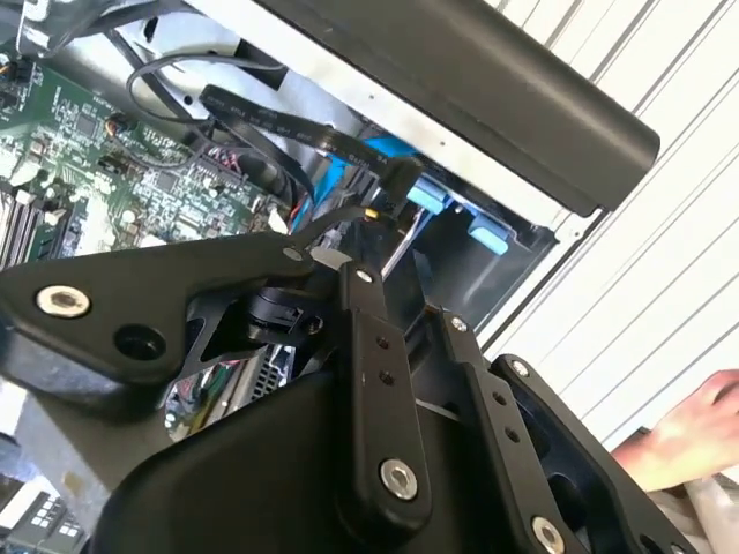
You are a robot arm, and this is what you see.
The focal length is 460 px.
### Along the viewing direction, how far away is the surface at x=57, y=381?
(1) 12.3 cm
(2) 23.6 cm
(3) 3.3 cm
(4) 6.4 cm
(4)

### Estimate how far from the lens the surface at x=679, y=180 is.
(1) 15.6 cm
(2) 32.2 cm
(2)

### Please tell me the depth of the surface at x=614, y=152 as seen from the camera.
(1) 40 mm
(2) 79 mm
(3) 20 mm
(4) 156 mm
(4)

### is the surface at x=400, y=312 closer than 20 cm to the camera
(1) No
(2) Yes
(2)

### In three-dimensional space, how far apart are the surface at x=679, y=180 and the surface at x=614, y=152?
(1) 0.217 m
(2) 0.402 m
(1)

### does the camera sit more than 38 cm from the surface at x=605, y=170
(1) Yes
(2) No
(2)

